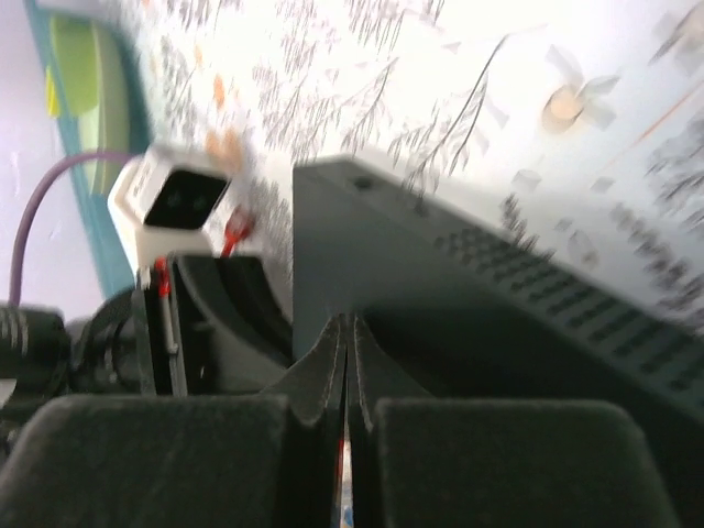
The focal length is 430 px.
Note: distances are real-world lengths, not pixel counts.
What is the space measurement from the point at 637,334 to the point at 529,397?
2.5 cm

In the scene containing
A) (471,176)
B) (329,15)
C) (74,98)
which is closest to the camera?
(471,176)

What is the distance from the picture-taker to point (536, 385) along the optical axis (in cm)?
9.2

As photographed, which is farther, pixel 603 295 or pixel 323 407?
pixel 603 295

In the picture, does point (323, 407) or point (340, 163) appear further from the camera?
point (340, 163)

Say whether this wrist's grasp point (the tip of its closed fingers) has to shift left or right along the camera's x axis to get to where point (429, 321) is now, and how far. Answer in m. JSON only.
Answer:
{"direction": "right", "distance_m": 0.022}

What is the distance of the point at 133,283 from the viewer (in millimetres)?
533

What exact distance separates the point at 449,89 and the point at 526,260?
54mm

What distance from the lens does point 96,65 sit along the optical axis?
456 millimetres

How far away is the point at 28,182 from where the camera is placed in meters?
0.597

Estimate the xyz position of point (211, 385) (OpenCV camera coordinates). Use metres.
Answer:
(-0.070, 0.058, 0.214)

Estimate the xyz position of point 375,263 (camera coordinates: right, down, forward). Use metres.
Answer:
(0.007, -0.002, 0.131)

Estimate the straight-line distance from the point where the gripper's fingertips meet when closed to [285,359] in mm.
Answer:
69

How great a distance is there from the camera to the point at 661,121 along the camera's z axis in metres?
0.084

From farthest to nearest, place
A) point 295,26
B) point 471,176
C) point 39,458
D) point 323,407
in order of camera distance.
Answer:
point 295,26 → point 471,176 → point 323,407 → point 39,458

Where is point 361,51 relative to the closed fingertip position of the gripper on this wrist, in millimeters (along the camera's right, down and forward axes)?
(5, -96, 3)

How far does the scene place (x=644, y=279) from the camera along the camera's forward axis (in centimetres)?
9.4

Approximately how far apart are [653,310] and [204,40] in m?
0.287

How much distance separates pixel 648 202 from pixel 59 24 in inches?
21.76

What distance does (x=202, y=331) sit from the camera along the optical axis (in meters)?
0.211

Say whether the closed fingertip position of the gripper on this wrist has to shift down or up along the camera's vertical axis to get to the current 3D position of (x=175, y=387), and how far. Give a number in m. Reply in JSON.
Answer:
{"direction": "down", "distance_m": 0.039}

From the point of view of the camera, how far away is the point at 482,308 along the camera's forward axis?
100 millimetres

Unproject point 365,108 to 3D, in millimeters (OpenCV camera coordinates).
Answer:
(5, -59, 158)

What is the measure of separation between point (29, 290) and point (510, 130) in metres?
0.755

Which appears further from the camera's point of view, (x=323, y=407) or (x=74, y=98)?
(x=74, y=98)

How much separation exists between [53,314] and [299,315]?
16.1 centimetres

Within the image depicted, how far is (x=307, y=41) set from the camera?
0.585 feet
